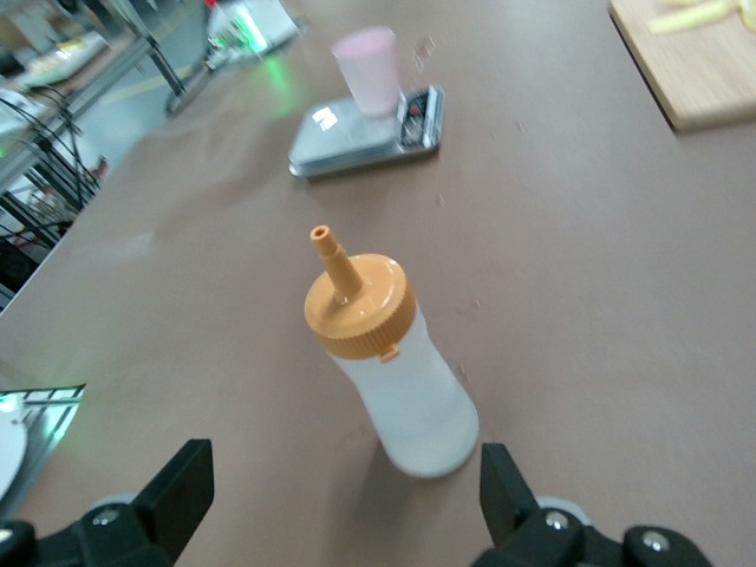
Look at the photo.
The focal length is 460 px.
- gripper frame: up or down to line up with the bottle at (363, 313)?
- up
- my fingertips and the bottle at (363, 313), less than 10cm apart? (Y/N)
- Y
